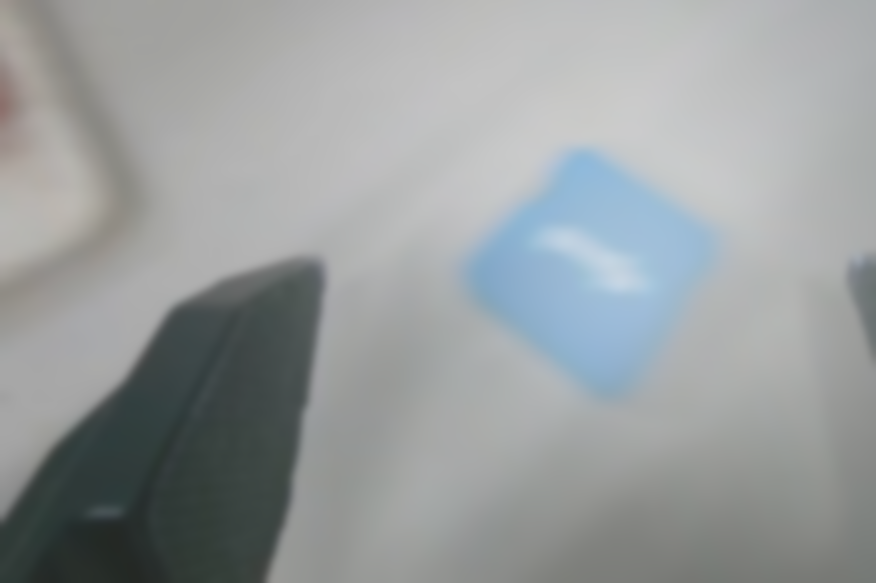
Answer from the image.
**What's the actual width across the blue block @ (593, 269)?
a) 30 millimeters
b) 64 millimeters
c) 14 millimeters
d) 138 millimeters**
a)

